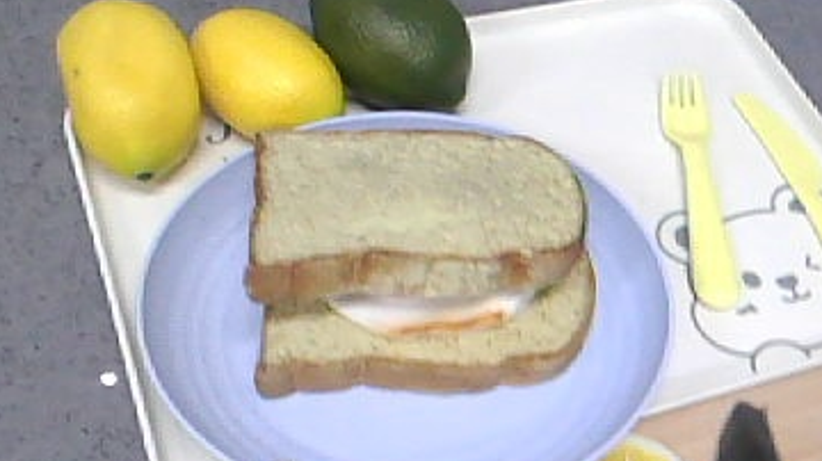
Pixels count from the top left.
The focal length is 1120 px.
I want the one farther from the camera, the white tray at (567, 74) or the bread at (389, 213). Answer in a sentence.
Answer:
Of the pair the white tray at (567, 74) and the bread at (389, 213), the one farther out is the white tray.
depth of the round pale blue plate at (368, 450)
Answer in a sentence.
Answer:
From where the picture was taken, the round pale blue plate at (368, 450) is about 45.8 cm away.
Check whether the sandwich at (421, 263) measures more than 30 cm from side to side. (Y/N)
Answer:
N.
